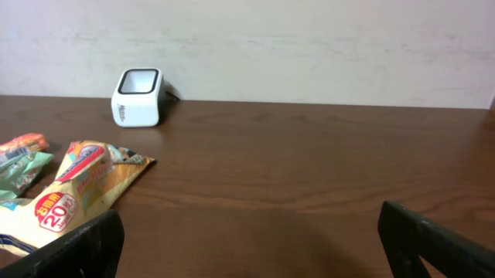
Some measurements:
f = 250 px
[INFO] the snack bag located at (100, 168) left or right of hand: left
[INFO] remaining fingertip advance to the snack bag located at (100, 168): 191 mm
